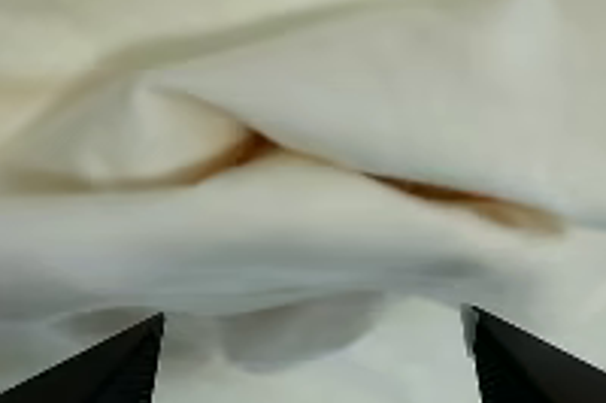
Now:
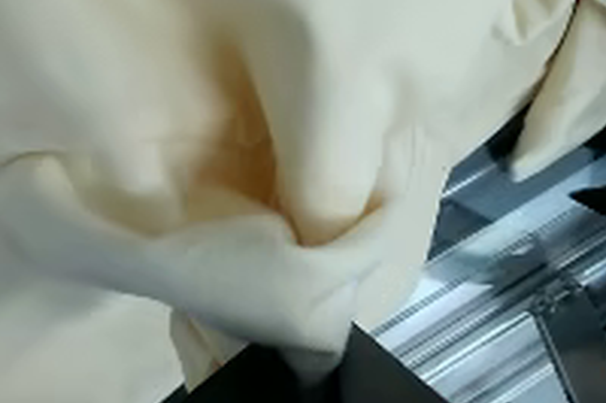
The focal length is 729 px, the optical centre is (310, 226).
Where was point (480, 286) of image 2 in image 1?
out of view
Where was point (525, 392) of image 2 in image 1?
out of view
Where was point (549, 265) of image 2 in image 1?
out of view
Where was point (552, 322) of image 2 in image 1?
out of view
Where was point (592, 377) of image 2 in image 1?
out of view
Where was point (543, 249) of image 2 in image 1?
out of view
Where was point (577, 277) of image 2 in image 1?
out of view
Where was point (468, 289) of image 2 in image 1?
out of view
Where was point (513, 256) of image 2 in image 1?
out of view
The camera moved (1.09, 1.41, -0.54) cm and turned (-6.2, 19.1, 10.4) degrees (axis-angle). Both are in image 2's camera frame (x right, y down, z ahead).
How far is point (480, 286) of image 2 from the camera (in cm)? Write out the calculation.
Same point in image 1: out of view, so can't triangulate
Depth by eye ≈ 45.3 cm
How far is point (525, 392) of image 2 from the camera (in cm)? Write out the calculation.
Same point in image 1: out of view, so can't triangulate
Depth by eye ≈ 60.0 cm
